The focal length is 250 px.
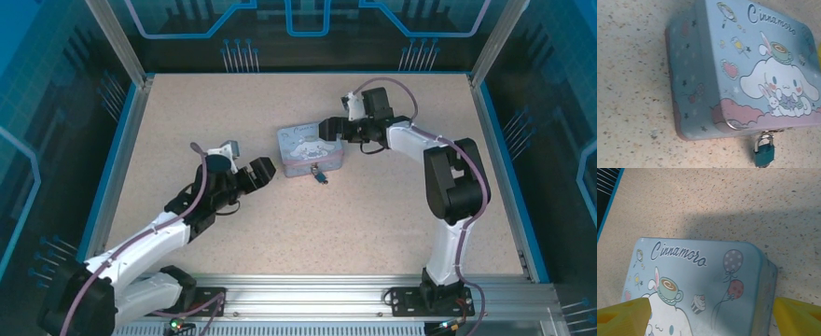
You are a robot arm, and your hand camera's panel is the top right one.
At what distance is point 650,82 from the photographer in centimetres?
24.8

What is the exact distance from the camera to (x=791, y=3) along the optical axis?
1.581 feet

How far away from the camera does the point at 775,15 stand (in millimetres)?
277

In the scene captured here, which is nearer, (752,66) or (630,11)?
(752,66)

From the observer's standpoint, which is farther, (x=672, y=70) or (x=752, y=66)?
(x=672, y=70)

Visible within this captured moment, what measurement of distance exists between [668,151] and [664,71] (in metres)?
0.079

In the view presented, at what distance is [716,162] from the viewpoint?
26.1 centimetres

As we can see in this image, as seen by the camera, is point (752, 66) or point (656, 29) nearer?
point (752, 66)

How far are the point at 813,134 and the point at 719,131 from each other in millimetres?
248

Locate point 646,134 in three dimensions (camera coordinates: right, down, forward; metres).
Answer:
(-0.054, 0.045, 0.228)

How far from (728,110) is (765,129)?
45mm

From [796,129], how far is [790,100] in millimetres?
137

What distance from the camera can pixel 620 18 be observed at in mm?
253

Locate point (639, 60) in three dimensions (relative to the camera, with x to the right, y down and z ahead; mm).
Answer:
(-64, -22, 250)

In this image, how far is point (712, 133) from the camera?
213 millimetres

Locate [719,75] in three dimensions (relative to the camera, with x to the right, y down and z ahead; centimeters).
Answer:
(0.8, -0.7, 19.9)

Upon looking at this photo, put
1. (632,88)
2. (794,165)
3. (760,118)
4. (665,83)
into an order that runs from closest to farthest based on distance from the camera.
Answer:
(760,118)
(632,88)
(665,83)
(794,165)

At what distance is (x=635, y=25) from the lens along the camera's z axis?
0.259 m

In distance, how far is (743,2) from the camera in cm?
24.8

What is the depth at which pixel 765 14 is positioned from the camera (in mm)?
265

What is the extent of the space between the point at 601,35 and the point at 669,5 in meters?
0.088

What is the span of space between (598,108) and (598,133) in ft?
0.067

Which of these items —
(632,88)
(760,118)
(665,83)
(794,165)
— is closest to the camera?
(760,118)
